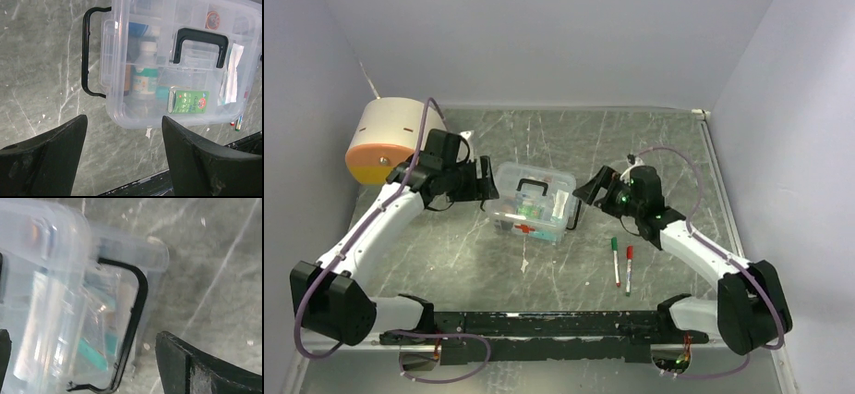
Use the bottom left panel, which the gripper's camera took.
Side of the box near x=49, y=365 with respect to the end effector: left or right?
I'm going with left.
